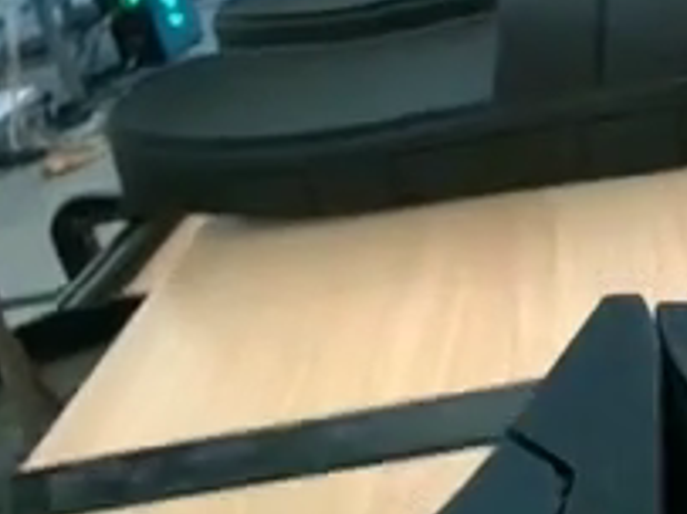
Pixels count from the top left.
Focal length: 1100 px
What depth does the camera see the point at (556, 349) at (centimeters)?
Approx. 21.3 centimeters.
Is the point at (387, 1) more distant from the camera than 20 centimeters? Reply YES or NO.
YES.
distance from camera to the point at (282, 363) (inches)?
Approx. 9.5 inches.
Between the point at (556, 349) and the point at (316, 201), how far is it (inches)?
Approx. 4.2 inches.
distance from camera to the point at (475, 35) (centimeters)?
Approx. 32.6 centimeters.
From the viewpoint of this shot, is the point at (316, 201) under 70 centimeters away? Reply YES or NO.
YES.
